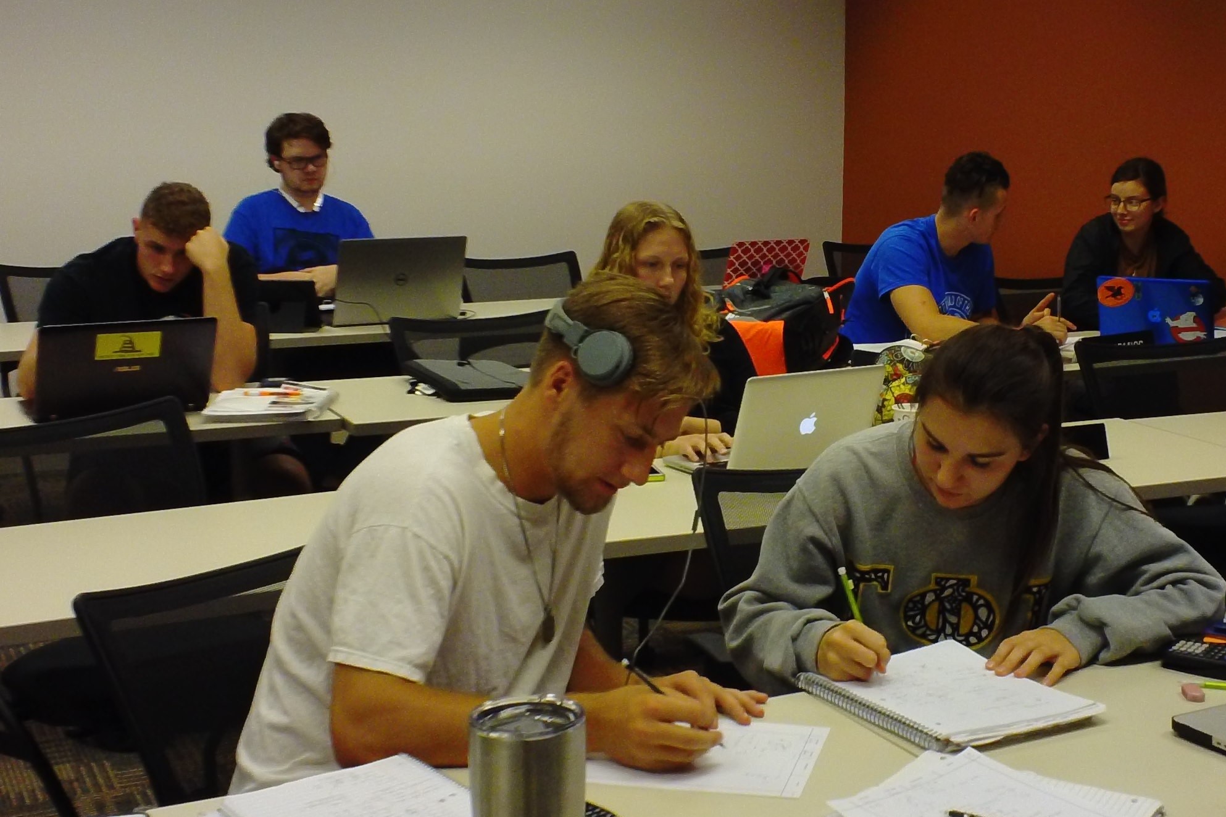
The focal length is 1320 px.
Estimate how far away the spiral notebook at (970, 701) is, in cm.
157.4
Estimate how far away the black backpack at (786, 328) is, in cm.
337.1
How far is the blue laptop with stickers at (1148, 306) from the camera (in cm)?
443.0
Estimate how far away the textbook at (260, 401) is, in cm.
334.4
